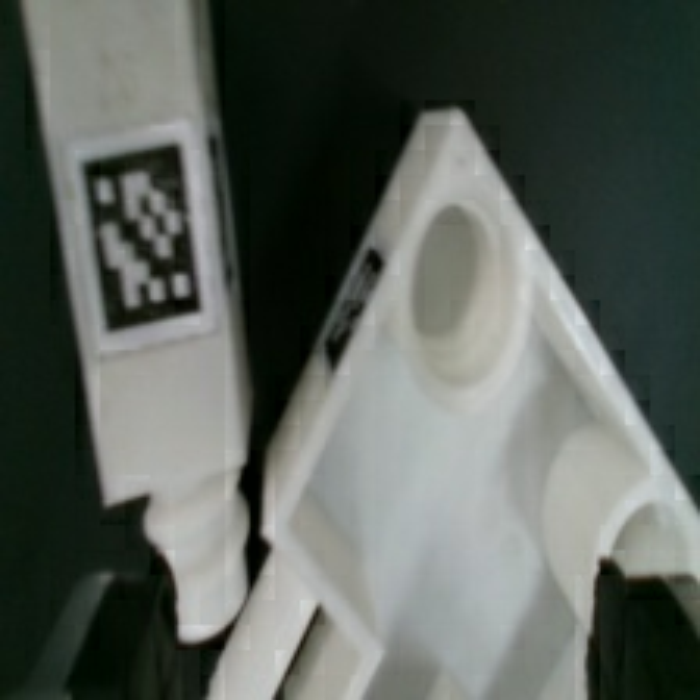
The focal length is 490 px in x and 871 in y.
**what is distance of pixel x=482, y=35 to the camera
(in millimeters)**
137 mm from the camera.

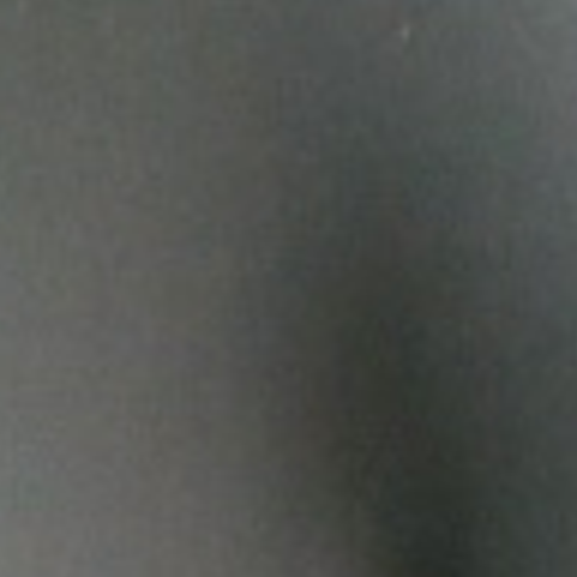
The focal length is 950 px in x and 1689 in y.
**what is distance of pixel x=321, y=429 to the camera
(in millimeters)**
102 mm from the camera.

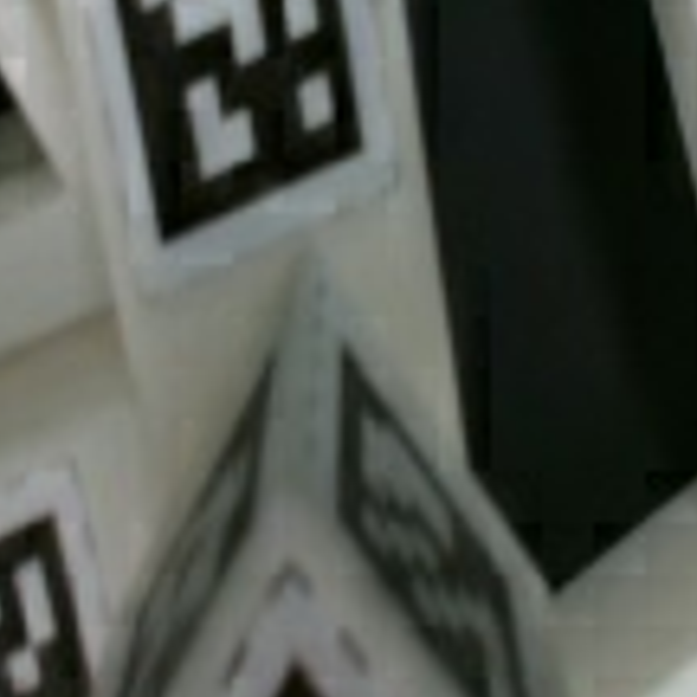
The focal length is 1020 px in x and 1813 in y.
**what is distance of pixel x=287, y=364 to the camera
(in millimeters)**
85 mm from the camera.

